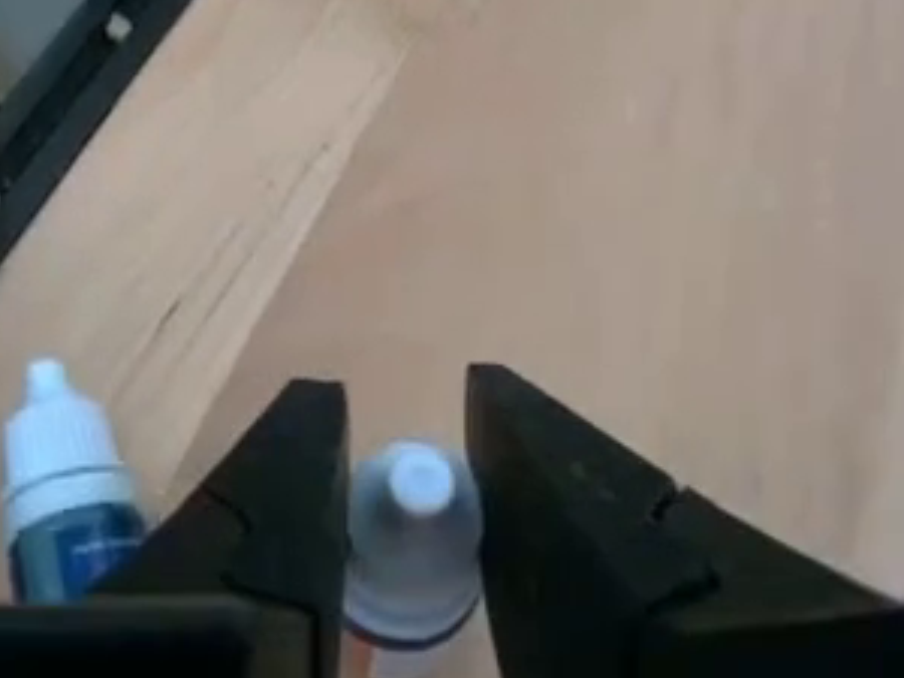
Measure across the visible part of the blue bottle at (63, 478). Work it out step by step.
True size: about 1.7 cm
Edges: (5, 484), (131, 473)
Apparent size = sqrt((131 - 5)^2 + (484 - 473)^2) = 126 px
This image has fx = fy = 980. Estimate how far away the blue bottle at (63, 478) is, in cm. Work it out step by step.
Depth = focal length * true size / apparent size = 980 * 1.7 / 126 = 13.2 cm
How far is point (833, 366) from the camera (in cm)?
14.9
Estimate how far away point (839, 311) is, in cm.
15.4
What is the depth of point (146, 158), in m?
0.173
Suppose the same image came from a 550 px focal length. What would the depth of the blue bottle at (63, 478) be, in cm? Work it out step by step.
Depth = focal length * true size / apparent size = 550 * 1.7 / 126 = 7.4 cm
